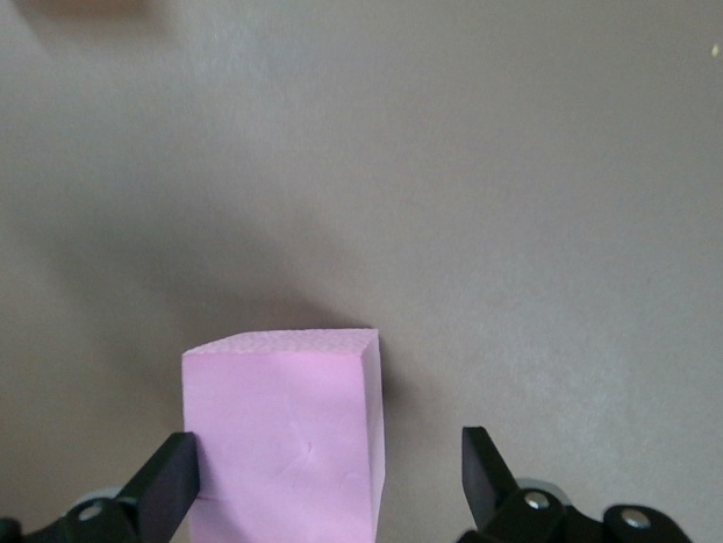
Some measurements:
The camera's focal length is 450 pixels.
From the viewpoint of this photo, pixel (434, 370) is 7.8 inches away.
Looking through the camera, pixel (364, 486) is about 5.5 inches away.
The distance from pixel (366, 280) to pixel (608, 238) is 4.3 inches.
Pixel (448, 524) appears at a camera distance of 7.8 inches.
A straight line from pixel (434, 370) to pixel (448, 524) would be 2.7 inches long.
